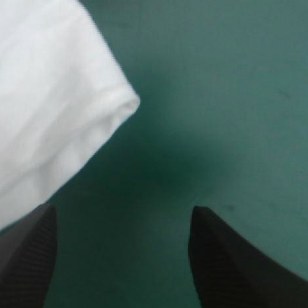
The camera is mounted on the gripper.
Query: teleop check: sideways distance from claw to the T-shirt at column 8, row 132? Answer in millimetres.
Result: left by 52 mm
Query: How much approach distance remains between the fingertips and the T-shirt at column 8, row 132? Answer in millimetres.
Result: 37 mm
